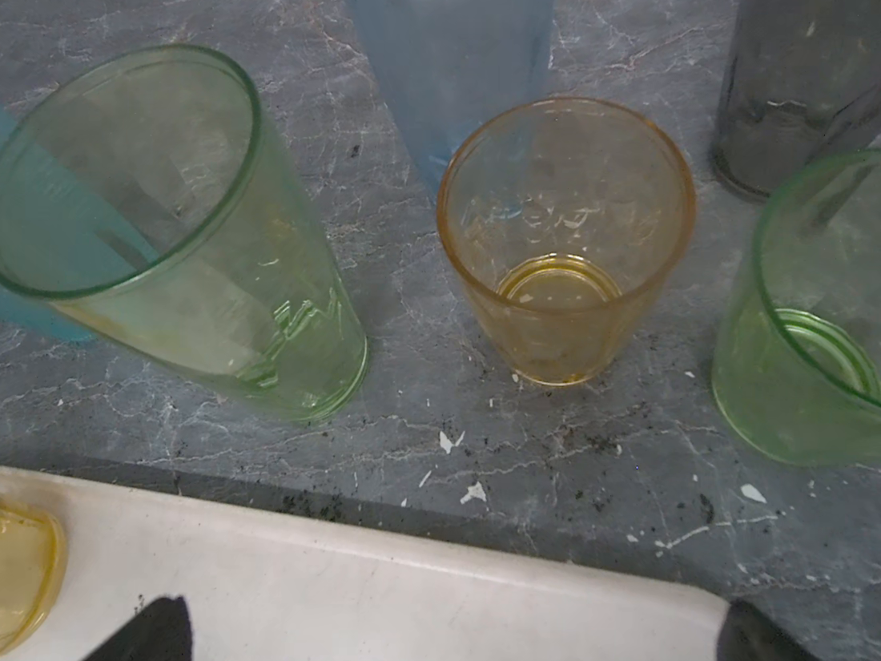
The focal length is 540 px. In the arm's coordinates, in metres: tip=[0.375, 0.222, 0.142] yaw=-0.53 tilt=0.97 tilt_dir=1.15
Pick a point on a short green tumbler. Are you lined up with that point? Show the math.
Short green tumbler: at (158, 133)
Going straight down, the gripper lands at: (512, 631)
Offset right in the image ≈ -0.103 m
Offset up in the image ≈ 0.132 m
Image right, in the arm's axes = (cos(yaw), sin(yaw)) = (cos(-0.53), sin(-0.53)) = (0.863, -0.506)
Image up, in the arm's axes = (-sin(yaw), cos(yaw)) = (0.506, 0.863)
Move = offset right * image right + offset up * image up = -0.103 * (0.863, -0.506) + 0.132 * (0.506, 0.863) = (-0.022, 0.166) m
New position = tip + move = (0.375, 0.222) + (-0.022, 0.166) = (0.353, 0.388) m
Length of the move = sqrt((-0.022)^2 + 0.166^2) = 0.167 m
Lined up (within 0.02 m)? 0.167 >= 0.02, so no
